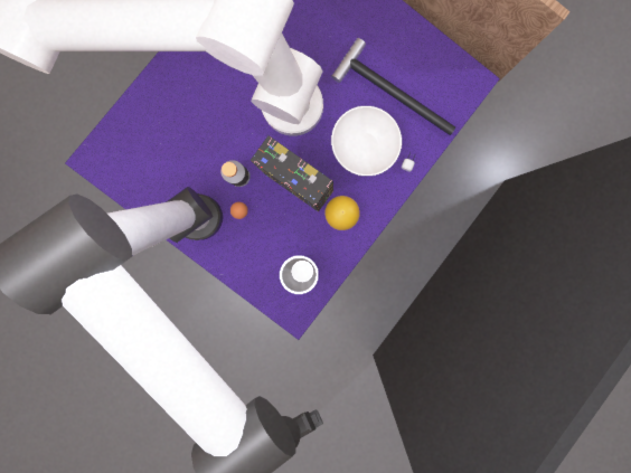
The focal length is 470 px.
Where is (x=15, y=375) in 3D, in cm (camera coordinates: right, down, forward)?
(-103.5, 48.1, 179.5)

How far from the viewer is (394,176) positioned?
1.129m

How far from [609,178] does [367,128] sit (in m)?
0.544

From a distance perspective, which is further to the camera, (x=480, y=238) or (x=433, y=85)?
(x=480, y=238)

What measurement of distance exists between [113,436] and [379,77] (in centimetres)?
153.4

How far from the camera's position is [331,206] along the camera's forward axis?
1.070 metres

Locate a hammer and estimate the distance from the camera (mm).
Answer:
[386,86], 1106 mm

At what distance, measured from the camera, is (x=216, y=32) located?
2.258 feet

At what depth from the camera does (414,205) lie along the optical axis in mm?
1745

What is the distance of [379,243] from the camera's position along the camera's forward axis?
174.9 centimetres

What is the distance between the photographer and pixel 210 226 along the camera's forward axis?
110.9 centimetres

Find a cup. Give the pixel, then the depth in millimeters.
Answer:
(299, 274), 1132 millimeters

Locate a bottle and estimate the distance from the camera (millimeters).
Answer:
(235,173), 1036 millimeters

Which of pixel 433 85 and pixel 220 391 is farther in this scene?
pixel 433 85

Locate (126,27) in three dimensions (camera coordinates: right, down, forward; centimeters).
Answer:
(-28.2, -31.7, 74.9)

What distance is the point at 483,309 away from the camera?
3.515 feet

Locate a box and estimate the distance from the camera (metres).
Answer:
(293, 173), 0.931 metres

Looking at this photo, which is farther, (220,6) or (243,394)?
(243,394)

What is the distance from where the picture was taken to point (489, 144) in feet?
5.693

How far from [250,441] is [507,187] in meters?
1.380

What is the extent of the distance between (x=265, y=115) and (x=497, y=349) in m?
0.713
